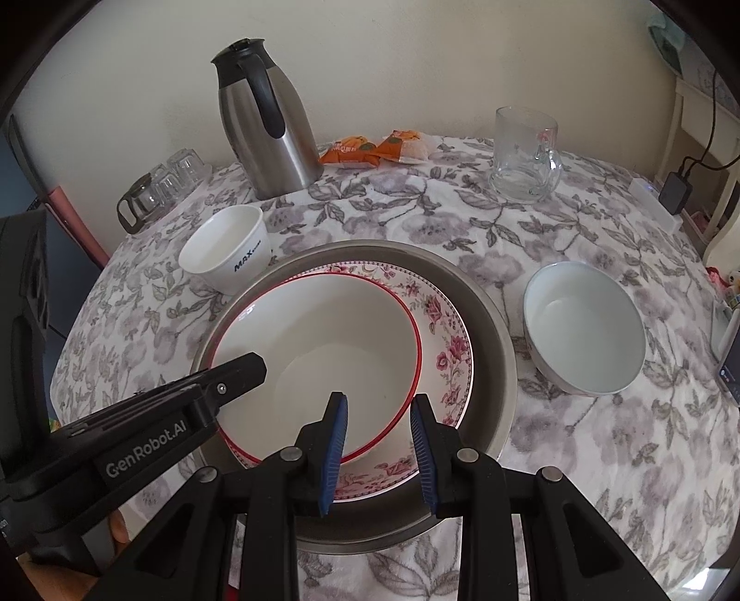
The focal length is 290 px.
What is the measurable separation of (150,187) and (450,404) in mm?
754

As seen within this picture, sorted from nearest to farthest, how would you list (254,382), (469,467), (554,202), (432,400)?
(469,467) < (254,382) < (432,400) < (554,202)

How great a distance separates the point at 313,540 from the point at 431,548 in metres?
0.09

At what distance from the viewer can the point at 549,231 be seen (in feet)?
0.91

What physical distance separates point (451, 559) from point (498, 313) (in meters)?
0.18

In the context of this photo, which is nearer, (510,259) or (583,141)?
(510,259)

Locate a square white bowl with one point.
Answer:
[227,252]

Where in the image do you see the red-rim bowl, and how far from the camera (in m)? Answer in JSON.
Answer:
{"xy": [324, 352], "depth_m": 0.196}

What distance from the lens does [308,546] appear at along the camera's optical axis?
114 millimetres

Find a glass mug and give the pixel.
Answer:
(525, 159)

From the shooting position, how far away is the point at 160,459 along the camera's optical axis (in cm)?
6.1

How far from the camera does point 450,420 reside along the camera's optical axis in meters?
0.15

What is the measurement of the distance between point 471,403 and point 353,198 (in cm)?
30.7

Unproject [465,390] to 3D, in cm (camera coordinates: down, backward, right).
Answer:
(3.7, -15.5, 5.1)

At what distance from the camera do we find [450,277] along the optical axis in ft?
0.67

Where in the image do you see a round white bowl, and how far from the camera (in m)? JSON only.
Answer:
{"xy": [585, 328], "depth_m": 0.193}

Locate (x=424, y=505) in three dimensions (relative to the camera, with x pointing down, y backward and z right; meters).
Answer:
(0.091, -0.123, 0.025)

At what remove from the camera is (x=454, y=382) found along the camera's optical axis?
0.556ft

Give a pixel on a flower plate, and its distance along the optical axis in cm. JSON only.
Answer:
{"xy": [451, 352], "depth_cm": 18.4}

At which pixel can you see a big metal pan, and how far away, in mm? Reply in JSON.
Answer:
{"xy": [495, 333], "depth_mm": 171}

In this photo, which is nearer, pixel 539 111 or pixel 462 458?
pixel 462 458

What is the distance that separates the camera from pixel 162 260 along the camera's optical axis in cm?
39.6

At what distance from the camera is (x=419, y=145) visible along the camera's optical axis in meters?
0.36
